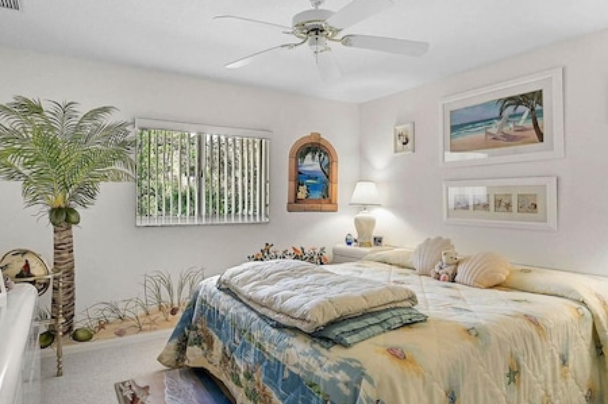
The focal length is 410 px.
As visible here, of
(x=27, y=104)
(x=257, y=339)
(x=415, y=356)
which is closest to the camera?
(x=415, y=356)

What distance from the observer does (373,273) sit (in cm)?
333

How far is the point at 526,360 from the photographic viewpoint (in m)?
2.02

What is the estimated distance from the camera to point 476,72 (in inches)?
151

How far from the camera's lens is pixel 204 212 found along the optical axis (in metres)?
4.15

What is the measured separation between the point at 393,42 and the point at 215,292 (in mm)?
1915

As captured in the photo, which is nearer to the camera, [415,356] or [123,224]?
[415,356]

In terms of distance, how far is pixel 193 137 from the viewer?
13.5 ft

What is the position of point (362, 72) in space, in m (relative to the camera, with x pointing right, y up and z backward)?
(0.56, 1.24, -3.93)

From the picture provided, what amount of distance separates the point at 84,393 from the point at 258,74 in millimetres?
3053

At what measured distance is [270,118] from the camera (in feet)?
15.1

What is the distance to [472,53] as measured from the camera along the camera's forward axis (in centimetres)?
345

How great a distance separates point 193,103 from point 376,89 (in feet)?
6.56

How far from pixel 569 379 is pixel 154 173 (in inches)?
139

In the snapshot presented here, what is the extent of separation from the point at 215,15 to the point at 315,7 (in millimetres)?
685

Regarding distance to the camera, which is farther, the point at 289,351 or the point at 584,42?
the point at 584,42

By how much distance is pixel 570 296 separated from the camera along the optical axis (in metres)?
2.54

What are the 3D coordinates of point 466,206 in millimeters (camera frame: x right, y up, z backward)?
(1517, -38, -3883)

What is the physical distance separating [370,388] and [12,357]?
1197 millimetres

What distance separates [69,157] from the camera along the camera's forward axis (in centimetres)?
321

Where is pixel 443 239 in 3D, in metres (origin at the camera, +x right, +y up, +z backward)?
(1.18, -0.32, -3.50)

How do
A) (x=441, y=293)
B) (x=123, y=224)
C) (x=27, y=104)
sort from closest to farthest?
(x=441, y=293) → (x=27, y=104) → (x=123, y=224)

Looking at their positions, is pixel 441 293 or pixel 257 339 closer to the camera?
pixel 257 339
